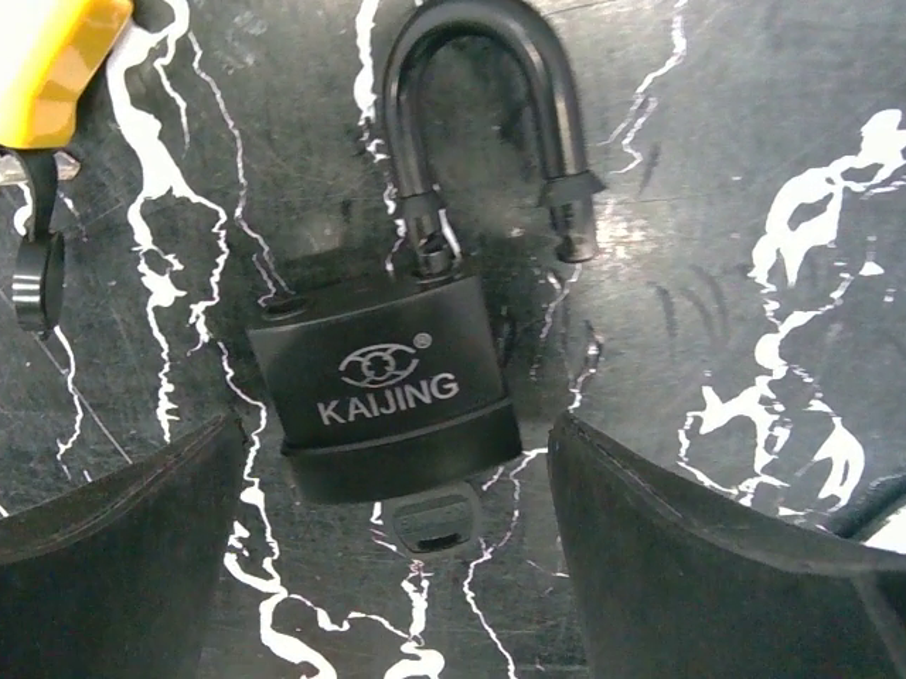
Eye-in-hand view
**Question:** Which is nearer to the fingers' tips: the padlock at (373,345) or the curved shackle at (535,45)?
**Answer:** Looks like the padlock.

